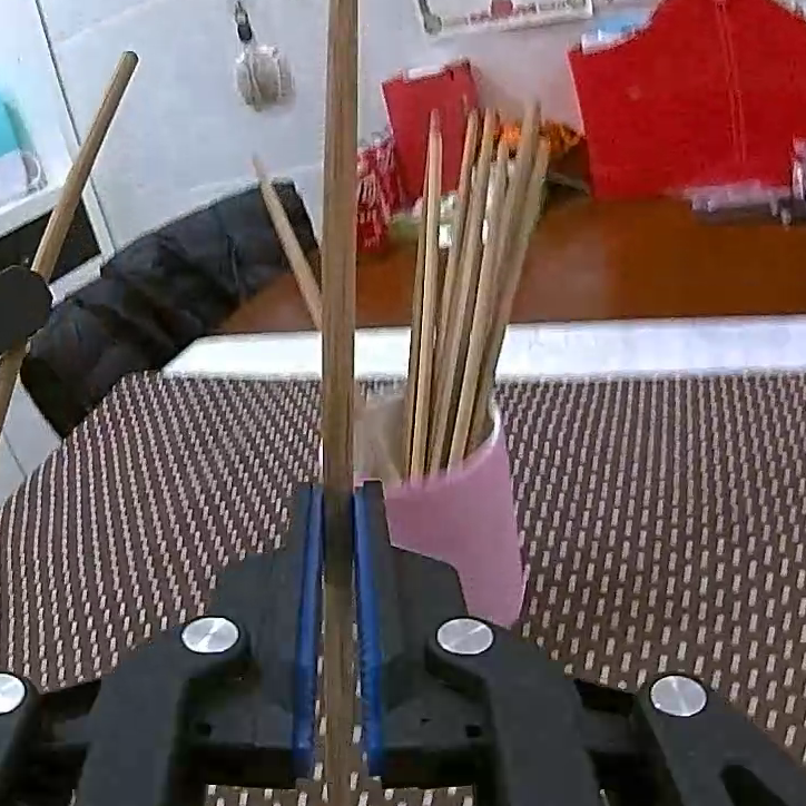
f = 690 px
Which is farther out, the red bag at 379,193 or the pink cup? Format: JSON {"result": "red bag"}
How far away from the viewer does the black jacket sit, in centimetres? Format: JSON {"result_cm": 84.9}
